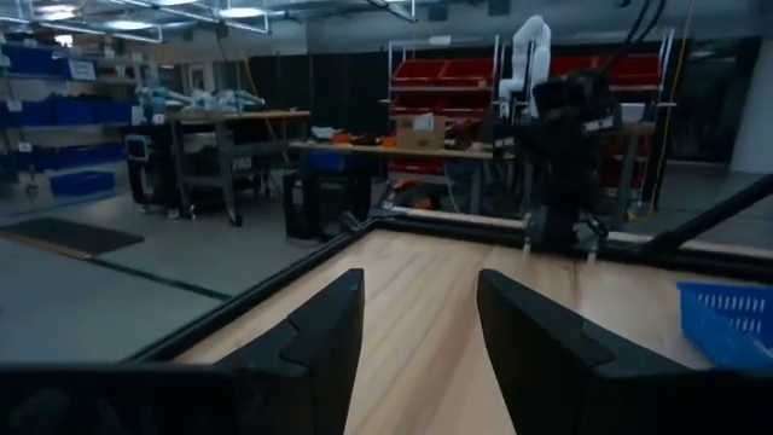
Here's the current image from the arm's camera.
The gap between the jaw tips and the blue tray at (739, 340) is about 408 mm.
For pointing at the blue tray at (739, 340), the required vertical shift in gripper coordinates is down.
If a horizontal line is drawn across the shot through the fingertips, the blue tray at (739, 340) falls below it.
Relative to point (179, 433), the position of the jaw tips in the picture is higher.
